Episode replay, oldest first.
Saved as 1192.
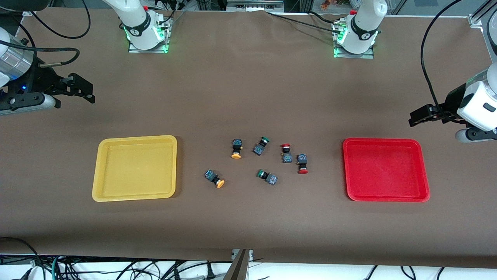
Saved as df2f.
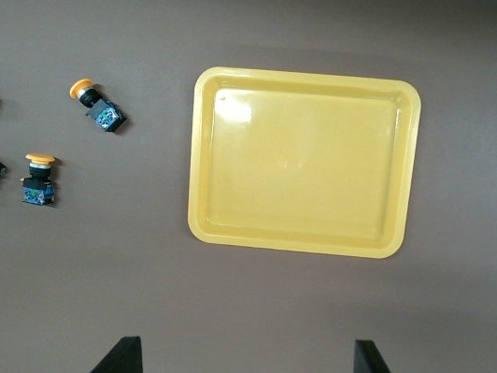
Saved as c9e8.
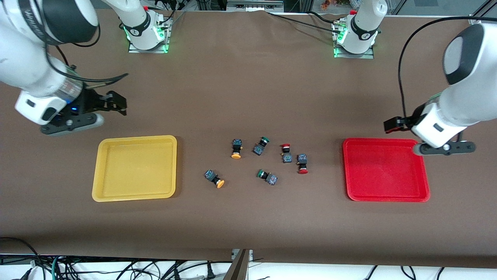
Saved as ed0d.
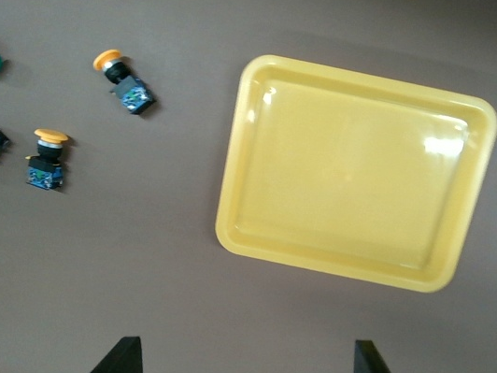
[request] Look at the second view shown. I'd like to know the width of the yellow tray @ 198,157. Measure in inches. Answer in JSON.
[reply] {"result_in": 13.3}
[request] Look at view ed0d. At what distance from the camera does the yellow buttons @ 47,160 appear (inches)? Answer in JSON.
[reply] {"result_in": 19.5}
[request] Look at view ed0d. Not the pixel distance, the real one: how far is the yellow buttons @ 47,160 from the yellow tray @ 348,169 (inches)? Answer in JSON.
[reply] {"result_in": 16.4}
